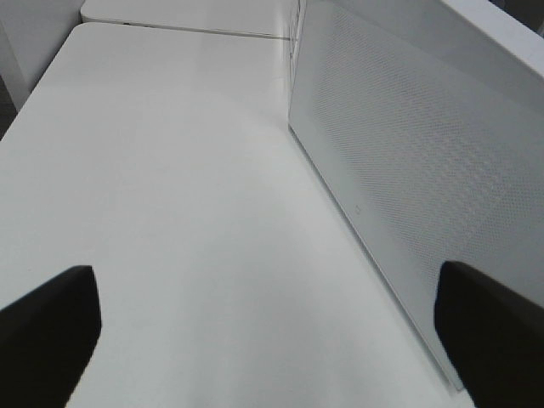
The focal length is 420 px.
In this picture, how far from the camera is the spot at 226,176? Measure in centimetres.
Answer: 48.9 centimetres
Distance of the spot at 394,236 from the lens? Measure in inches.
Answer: 14.7 inches
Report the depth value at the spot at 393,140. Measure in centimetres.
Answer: 34.5 centimetres
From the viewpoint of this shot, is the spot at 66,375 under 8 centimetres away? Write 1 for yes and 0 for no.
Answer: 0
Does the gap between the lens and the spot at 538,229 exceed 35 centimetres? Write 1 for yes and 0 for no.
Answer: 0
